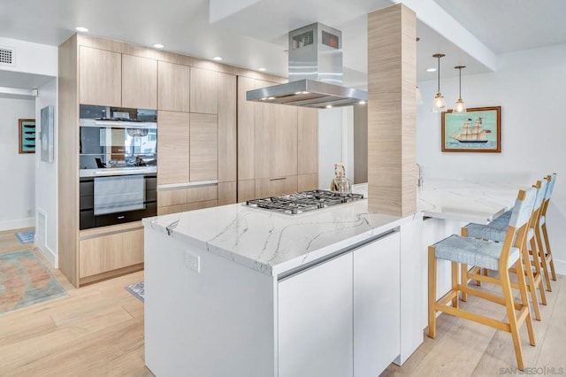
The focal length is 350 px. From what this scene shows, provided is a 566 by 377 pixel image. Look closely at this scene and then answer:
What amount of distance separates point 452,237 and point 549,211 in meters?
2.16

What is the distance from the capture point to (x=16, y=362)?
223 centimetres

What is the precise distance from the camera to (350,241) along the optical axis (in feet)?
5.37

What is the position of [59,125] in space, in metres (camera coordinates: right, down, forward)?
(-2.35, -0.66, 3.72)

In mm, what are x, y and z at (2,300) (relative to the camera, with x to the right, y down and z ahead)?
(-2478, 987, 3125)

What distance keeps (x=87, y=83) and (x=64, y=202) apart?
124 cm

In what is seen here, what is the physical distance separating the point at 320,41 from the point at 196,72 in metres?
2.00

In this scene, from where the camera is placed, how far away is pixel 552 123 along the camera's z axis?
3.83 m

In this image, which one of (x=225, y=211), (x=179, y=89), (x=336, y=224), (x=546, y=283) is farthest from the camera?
(x=179, y=89)

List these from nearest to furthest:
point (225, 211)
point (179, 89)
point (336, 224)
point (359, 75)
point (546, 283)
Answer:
point (336, 224) < point (225, 211) < point (546, 283) < point (179, 89) < point (359, 75)

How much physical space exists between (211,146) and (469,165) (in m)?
3.24

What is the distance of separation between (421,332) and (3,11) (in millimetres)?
3933

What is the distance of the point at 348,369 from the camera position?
1708 mm

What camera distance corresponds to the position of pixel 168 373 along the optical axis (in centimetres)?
190

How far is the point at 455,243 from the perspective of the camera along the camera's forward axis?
2441 millimetres

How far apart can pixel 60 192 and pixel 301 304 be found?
132 inches

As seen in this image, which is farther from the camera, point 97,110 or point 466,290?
point 97,110

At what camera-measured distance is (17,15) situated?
9.39ft

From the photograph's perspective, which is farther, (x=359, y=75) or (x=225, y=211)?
(x=359, y=75)

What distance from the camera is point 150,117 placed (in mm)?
3713

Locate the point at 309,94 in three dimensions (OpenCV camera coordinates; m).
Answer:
(0.19, -0.67, 2.53)

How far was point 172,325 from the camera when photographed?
186cm

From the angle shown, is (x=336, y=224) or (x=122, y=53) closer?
(x=336, y=224)
